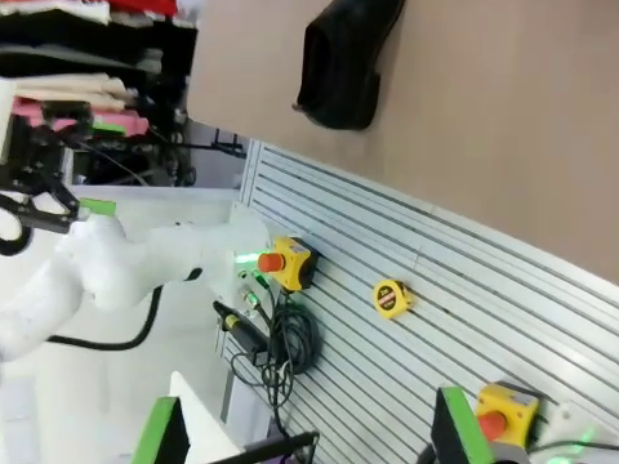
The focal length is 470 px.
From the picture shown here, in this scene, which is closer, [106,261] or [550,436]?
[550,436]

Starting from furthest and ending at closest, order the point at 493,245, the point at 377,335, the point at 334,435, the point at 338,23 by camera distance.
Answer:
the point at 334,435
the point at 377,335
the point at 493,245
the point at 338,23

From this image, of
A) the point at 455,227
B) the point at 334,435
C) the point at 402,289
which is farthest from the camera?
the point at 334,435

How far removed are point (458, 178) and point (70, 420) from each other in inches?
86.77

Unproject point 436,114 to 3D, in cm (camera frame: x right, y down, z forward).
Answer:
(14.4, -13.6, 51.0)

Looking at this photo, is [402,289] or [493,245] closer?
[493,245]

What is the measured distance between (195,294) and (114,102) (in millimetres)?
995

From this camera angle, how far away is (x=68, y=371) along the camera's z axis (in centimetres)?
189.1

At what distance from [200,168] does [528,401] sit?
284.8cm

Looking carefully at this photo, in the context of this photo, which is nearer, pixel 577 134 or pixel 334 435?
pixel 577 134

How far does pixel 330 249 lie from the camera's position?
853 mm

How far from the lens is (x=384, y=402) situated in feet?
2.471

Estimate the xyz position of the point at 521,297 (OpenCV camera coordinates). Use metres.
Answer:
(0.279, 0.082, 0.567)

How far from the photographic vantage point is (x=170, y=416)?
12.3cm

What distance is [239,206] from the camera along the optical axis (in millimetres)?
1077

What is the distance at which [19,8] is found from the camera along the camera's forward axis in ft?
4.420

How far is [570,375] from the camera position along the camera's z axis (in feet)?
1.655

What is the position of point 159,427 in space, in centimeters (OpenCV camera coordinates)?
(-4.1, 5.3, 11.6)

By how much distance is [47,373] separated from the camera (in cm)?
181.9

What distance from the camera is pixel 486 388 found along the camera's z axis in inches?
22.01

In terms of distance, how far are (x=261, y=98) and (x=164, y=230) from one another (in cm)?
31.4

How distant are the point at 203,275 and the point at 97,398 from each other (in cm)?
155.9

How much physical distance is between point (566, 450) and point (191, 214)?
1.887 meters
